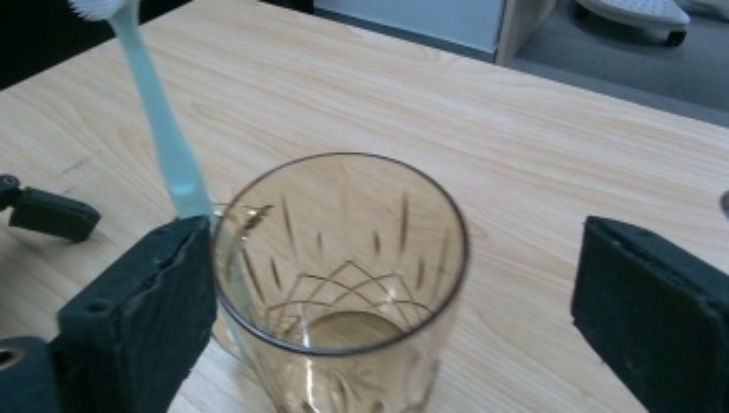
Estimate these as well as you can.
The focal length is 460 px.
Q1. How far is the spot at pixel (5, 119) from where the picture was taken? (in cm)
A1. Approximately 36.4cm

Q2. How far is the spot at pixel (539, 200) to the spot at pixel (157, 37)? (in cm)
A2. Approximately 39.9cm

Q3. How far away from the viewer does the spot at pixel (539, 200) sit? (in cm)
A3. Approximately 28.9cm

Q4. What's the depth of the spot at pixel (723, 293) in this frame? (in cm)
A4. Approximately 6.7cm

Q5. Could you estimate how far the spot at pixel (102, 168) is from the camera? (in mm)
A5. Approximately 319mm

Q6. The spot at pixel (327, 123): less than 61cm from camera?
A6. Yes

